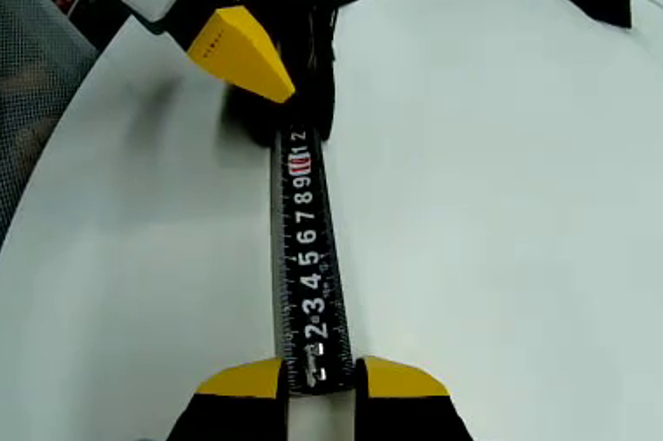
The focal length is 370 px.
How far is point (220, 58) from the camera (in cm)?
15.1
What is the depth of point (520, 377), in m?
0.119
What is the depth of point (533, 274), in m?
0.147
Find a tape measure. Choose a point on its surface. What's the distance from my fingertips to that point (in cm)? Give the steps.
Where the fingertips would meet: pixel (334, 345), depth ~ 12.5 cm
Tape measure: pixel (313, 333), depth ~ 11.6 cm
Forward = object depth - fingertip depth = 11.6 - 12.5 = -0.9 cm
Right of the fingertips ~ -0.8 cm
Down from the fingertips ~ -0.9 cm
Straight-line distance = sqrt(forward**2 + right**2 + down**2) = sqrt((-0.9)**2 + (-0.8)**2 + (-0.9)**2) = 1.5 cm
